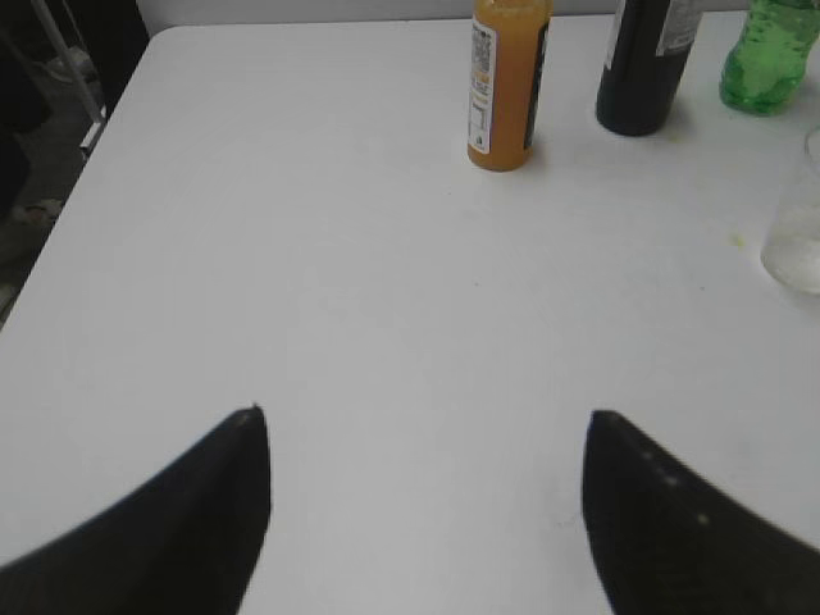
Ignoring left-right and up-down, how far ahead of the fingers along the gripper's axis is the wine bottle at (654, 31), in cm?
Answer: approx. 38.8 cm
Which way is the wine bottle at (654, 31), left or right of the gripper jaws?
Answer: right
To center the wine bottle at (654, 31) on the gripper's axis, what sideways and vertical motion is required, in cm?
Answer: 16.8 cm right; 8.3 cm up
